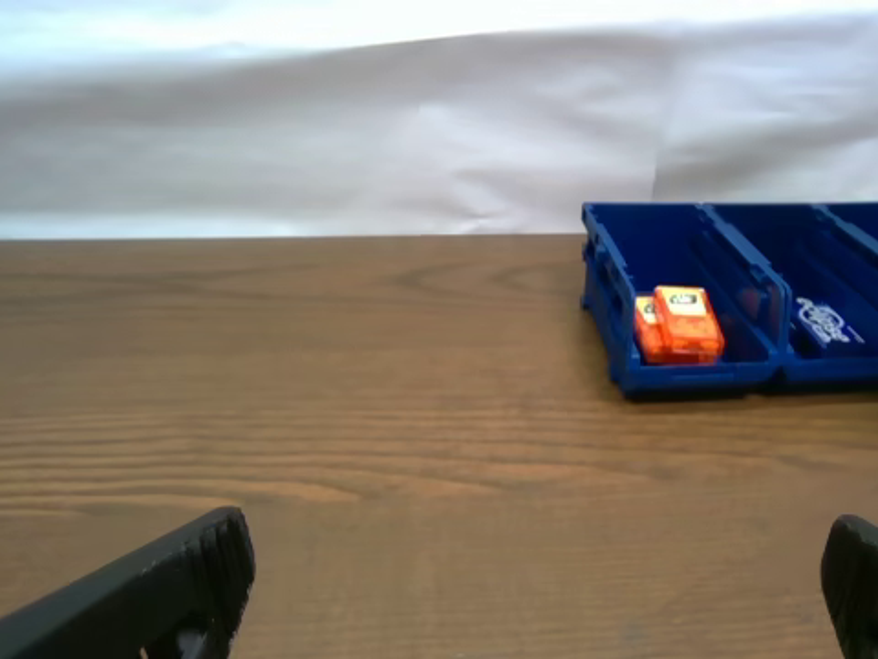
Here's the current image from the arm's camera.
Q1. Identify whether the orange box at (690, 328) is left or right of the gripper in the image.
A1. Right, I think.

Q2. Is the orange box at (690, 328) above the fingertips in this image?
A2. Yes.

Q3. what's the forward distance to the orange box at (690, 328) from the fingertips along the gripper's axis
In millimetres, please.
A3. That'd be 282 millimetres.

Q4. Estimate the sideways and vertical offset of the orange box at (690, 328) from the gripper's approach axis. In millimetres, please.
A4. Move 89 millimetres right and 97 millimetres down.

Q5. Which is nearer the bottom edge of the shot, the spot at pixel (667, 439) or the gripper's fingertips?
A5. The gripper's fingertips are closer to the bottom edge than the spot at pixel (667, 439).

